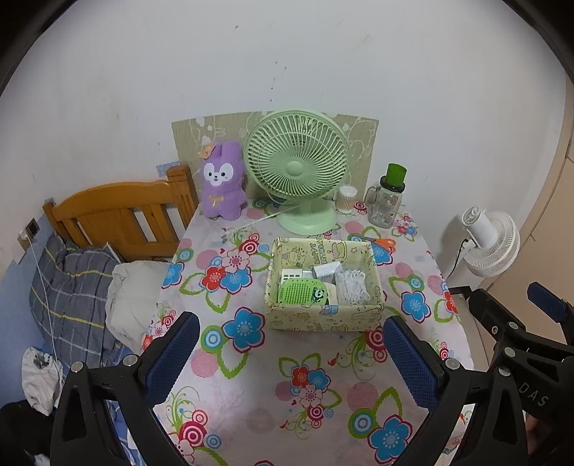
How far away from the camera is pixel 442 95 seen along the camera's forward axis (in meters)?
0.41

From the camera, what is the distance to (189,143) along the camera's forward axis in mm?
552

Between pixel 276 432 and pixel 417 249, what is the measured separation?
0.56m

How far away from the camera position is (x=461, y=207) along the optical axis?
0.71 metres

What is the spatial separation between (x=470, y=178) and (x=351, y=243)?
0.66 m

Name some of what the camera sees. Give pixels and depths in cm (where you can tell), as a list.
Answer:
- green perforated plastic gadget (304, 294): 40.4 cm
- white charger block (325, 270): 43.6 cm
- coiled white cable (349, 287)
- tabletop (251, 404): 30.0 cm
- soft-walled printed box (323, 319): 34.8 cm

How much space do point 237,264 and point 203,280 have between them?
3.54 inches

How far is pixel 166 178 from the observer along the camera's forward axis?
0.61 meters

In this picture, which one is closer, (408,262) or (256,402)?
(256,402)

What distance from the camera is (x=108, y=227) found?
2.319ft

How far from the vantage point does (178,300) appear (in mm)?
435

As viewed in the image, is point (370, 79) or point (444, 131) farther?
point (444, 131)

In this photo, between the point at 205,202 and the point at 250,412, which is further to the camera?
the point at 205,202

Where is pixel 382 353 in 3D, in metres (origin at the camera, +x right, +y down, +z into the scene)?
(0.177, 0.196, 0.360)

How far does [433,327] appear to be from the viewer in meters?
0.39

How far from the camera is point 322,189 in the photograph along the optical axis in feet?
1.48

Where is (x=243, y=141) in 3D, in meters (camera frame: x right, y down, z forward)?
(-0.130, -0.309, 0.562)

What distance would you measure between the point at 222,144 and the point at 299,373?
587 mm
